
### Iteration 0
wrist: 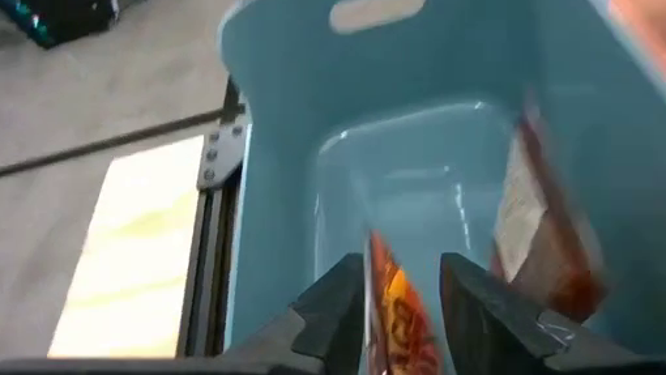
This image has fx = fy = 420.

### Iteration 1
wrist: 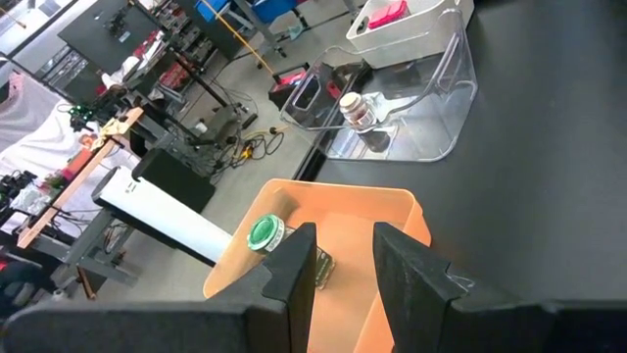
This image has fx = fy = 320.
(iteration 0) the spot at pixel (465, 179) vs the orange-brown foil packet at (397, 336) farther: The spot at pixel (465, 179)
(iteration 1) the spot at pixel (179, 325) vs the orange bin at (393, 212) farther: The orange bin at (393, 212)

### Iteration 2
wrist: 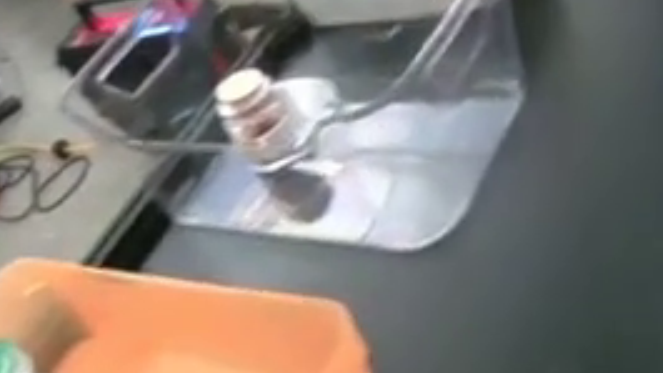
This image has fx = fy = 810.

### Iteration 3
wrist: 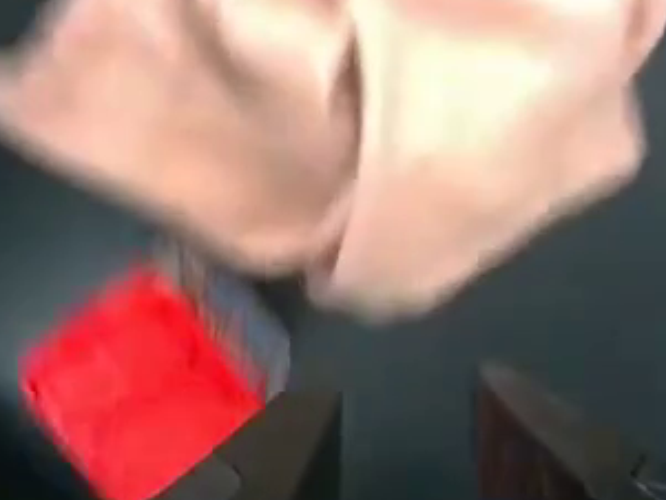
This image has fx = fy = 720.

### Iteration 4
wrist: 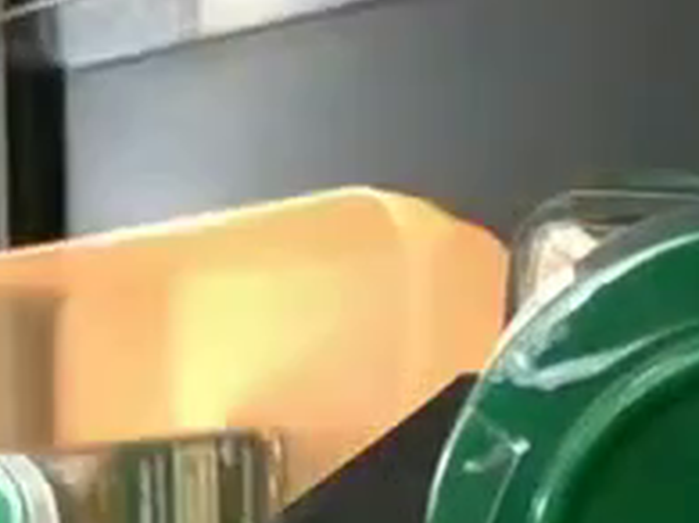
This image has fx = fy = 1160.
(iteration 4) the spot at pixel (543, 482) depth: 7 centimetres
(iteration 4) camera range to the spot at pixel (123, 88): 53 centimetres
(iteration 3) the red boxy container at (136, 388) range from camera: 18 centimetres
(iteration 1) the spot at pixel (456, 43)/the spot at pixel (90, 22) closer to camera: The spot at pixel (456, 43)
